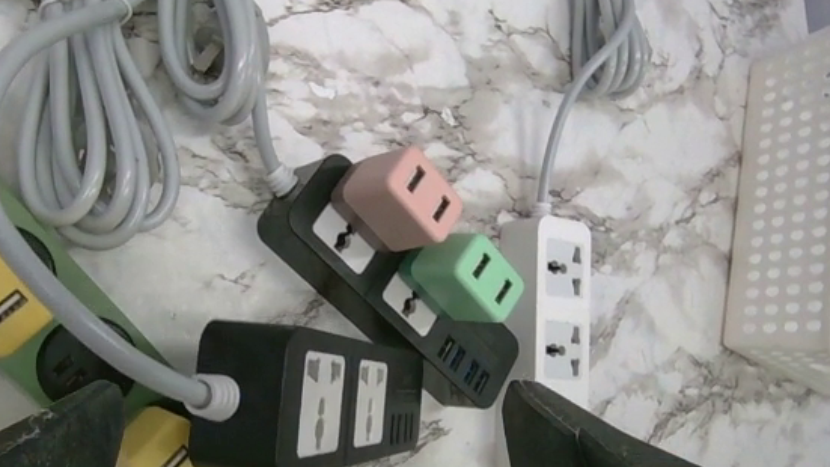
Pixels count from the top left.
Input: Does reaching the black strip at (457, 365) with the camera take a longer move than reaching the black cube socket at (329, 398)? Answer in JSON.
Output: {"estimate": "yes"}
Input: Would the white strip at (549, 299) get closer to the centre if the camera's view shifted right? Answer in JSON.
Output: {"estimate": "yes"}
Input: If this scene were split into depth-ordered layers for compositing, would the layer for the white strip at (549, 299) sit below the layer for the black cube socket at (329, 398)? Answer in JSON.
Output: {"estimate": "yes"}
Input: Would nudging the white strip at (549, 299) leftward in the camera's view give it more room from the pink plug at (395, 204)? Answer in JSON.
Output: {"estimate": "no"}
